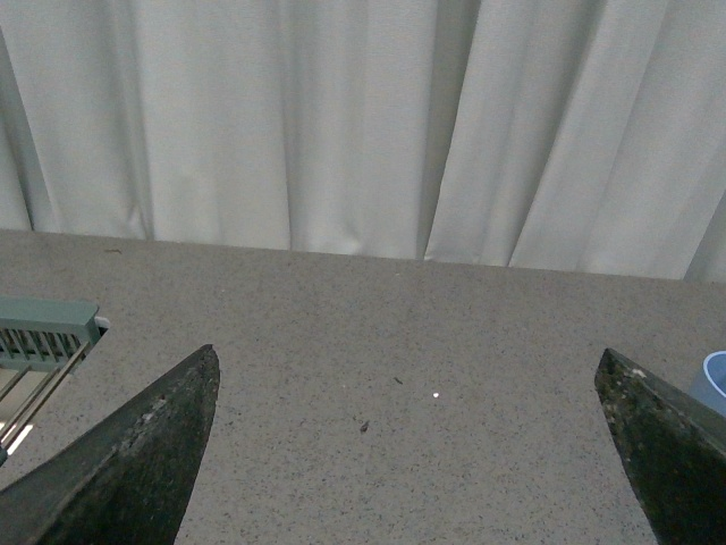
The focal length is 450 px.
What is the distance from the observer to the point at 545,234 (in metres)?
0.65

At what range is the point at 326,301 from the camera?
579mm

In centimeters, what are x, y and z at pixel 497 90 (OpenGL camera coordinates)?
(16.3, 22.8, -54.3)

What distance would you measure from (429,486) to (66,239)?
24.81 inches

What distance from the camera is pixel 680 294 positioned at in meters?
0.64

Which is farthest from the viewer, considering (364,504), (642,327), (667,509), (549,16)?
(642,327)

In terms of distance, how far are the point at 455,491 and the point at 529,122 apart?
0.45 m

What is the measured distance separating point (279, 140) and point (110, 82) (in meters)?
0.23

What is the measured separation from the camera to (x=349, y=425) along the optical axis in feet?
1.37

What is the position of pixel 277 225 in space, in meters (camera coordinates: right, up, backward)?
(-0.125, 0.079, -0.665)

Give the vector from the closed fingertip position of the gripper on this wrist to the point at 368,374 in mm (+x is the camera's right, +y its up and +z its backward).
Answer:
(-3, -78, -373)

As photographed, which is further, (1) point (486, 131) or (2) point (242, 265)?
(2) point (242, 265)

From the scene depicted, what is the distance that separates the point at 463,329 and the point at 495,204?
0.20m

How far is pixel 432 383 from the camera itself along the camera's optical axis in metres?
0.47

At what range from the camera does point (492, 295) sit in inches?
24.00

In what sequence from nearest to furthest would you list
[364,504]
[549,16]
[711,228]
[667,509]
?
[667,509], [364,504], [549,16], [711,228]

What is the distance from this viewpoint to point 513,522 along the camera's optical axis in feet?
1.16

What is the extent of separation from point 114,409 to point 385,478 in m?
0.26

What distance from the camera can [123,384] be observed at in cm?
44.5

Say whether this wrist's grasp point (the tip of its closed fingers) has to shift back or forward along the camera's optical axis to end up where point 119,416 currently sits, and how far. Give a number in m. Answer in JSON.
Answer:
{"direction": "back", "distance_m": 0.027}

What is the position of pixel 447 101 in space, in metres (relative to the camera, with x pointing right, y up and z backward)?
(0.109, 0.227, -0.576)

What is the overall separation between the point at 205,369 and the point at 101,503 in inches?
1.33

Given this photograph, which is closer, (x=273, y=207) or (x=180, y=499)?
(x=180, y=499)

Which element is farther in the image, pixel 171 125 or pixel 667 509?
pixel 171 125

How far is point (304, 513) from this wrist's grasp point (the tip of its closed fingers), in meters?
0.30

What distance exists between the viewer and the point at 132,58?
555 mm

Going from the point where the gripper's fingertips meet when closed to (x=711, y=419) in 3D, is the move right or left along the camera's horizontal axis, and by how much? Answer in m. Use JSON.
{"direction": "right", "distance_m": 0.050}
